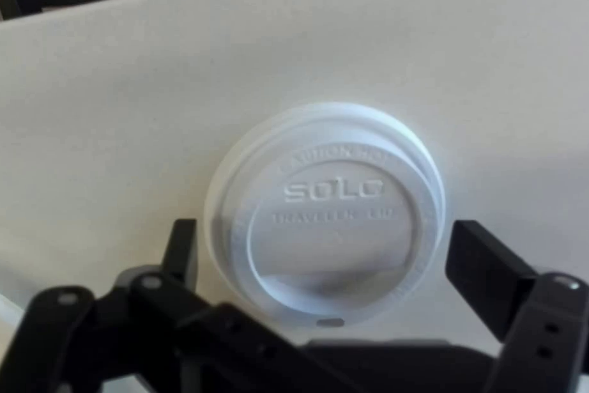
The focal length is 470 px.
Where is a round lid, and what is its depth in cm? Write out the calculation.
Pixel: (322, 220)
Endpoints: (244, 296), (409, 130)
Size in pixels = √((409 - 244)² + (296 - 130)²) = 234 px
Real size ≈ 8.9 cm
Depth = focal length · real size / size in pixels = 470 · 8.9 / 234 = 17.9 cm
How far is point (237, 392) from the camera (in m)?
0.082
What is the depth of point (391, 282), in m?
0.187
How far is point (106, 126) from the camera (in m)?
0.167
